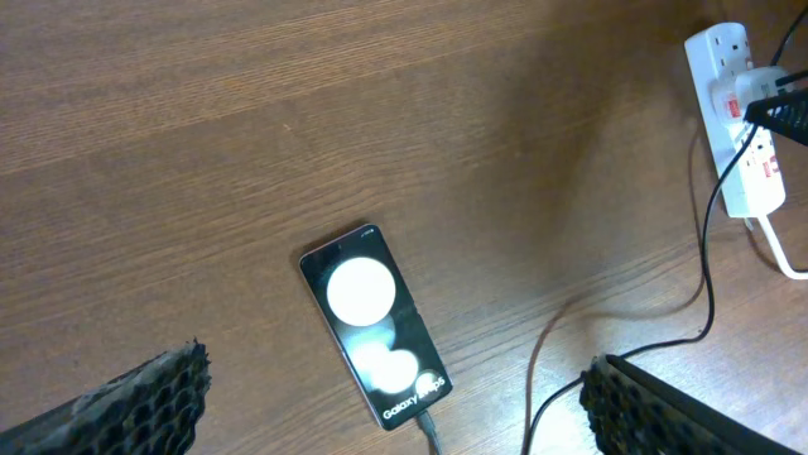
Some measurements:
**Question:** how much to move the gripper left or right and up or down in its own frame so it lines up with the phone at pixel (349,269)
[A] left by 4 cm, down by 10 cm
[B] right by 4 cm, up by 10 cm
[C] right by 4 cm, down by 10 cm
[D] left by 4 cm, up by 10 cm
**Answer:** A

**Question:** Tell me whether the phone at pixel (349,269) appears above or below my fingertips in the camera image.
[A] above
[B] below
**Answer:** A

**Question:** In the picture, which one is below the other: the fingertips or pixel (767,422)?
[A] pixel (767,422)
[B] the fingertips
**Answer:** A

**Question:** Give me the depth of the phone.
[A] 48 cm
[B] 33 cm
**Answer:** B

